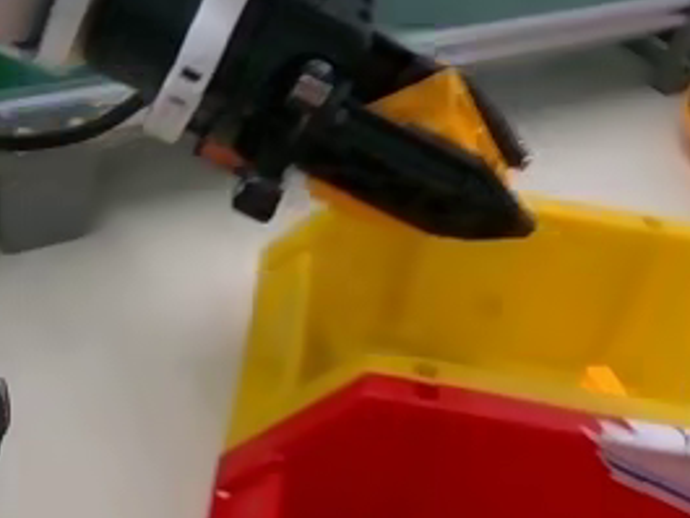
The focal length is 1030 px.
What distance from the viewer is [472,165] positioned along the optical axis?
31.8 centimetres

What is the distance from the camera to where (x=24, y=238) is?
448mm

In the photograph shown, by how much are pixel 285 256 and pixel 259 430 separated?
0.11m

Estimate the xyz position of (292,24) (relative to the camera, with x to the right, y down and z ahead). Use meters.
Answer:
(-0.015, -0.066, 0.291)

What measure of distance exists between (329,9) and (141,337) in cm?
18.3

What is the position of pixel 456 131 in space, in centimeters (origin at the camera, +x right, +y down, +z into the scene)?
(3.4, -3.9, 32.1)

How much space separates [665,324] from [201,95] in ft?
0.74

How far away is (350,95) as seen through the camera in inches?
12.10

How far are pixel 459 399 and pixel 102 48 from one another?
14.5cm

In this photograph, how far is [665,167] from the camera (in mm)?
643

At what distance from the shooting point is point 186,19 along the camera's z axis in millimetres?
290

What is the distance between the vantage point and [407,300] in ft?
1.38

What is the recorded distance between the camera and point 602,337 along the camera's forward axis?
431 mm

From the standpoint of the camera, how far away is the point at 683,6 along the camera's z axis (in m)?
0.70

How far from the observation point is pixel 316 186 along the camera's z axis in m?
0.34

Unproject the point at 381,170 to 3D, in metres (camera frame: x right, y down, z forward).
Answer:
(0.011, -0.026, 0.313)

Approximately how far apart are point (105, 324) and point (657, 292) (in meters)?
0.23
